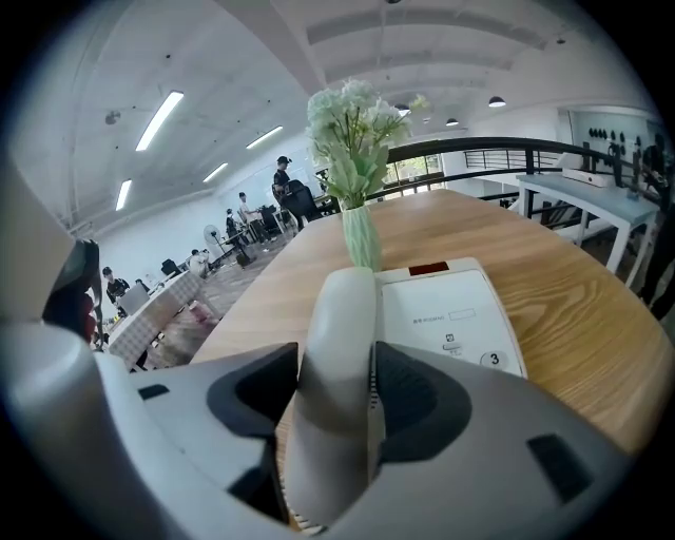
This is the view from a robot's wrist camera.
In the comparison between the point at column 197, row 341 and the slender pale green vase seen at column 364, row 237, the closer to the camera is the slender pale green vase seen at column 364, row 237.
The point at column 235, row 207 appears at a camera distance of 506.3 cm.
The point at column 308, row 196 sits 189.5 cm from the camera.
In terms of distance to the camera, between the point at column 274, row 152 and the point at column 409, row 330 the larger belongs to the point at column 274, row 152.
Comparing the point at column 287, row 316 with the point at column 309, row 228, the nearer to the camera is the point at column 287, row 316.
